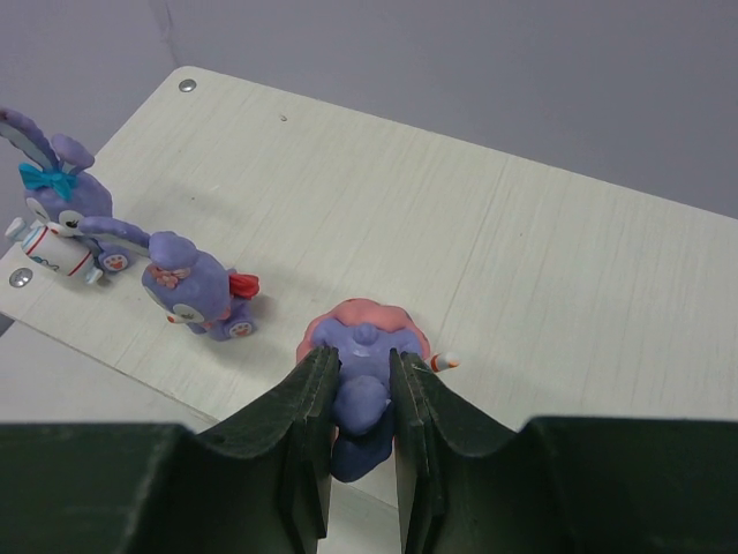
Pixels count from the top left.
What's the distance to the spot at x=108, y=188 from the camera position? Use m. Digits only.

0.269

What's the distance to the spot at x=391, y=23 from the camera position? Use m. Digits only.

0.481

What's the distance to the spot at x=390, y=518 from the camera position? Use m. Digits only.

0.483

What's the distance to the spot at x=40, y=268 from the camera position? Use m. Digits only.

0.245

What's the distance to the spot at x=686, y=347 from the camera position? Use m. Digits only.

0.206

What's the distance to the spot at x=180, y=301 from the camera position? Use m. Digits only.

0.178

